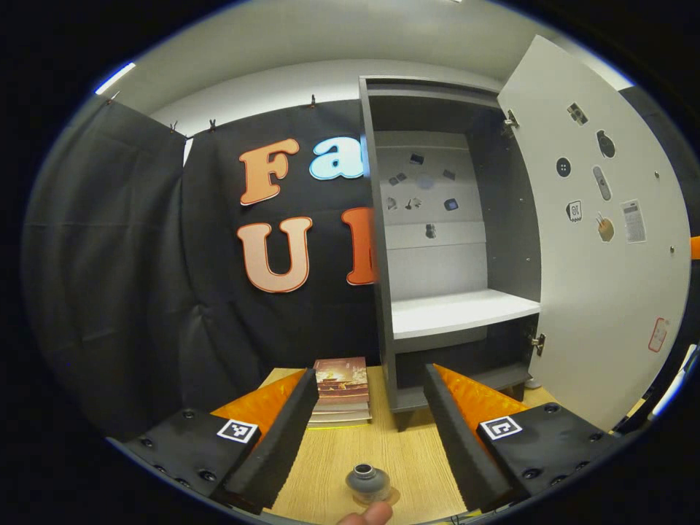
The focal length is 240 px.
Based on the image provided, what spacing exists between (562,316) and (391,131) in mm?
764

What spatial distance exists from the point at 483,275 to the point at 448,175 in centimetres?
38.7

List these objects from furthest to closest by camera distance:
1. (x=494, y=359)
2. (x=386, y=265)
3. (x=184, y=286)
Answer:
(x=184, y=286) → (x=494, y=359) → (x=386, y=265)

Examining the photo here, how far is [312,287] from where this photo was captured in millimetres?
861

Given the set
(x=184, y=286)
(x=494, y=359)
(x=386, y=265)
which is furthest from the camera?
(x=184, y=286)

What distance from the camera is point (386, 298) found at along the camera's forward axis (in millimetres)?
381

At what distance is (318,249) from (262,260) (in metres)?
0.234

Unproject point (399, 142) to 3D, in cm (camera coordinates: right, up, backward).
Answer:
(15.4, 44.9, -66.2)

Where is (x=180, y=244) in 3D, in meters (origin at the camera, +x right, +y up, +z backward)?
(-0.747, 0.091, -0.825)

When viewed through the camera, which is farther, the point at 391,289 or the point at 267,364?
the point at 267,364

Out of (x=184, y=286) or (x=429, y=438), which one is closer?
(x=429, y=438)

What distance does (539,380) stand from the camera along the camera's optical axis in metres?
0.319

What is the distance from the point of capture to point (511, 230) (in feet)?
1.638

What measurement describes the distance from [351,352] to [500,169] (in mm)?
884

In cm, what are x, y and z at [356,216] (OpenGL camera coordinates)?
(2.1, 18.9, -83.6)

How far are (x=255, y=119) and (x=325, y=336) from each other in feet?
3.954

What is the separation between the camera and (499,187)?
0.519 metres

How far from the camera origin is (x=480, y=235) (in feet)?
2.133

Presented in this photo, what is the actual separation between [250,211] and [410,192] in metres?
0.638

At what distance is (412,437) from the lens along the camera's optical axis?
0.398 metres

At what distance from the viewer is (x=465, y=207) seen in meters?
0.658

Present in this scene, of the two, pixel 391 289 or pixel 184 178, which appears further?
pixel 184 178

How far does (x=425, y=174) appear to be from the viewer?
2.181 feet
